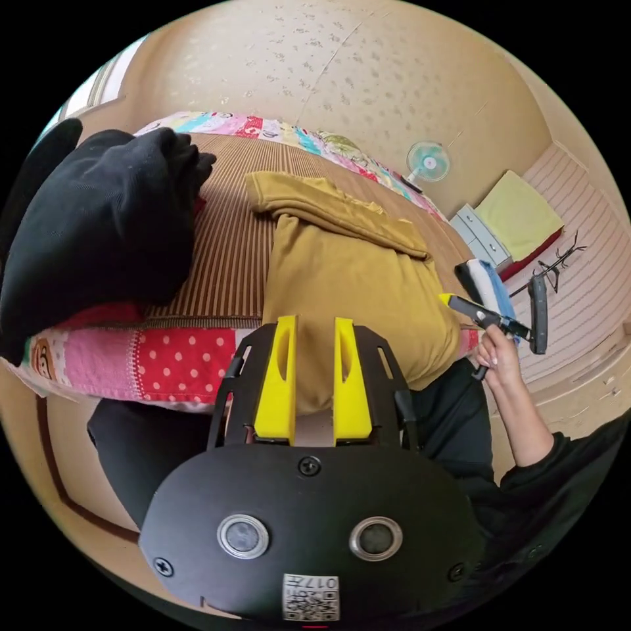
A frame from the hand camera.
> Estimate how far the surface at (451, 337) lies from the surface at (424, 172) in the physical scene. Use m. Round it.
Best guess: 1.90 m.
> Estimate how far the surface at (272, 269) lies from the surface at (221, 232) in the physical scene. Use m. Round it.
Best guess: 0.13 m.
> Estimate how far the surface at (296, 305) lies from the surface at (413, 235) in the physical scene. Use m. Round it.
Best guess: 0.54 m.
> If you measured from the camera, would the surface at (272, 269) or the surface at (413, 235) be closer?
That's the surface at (272, 269).
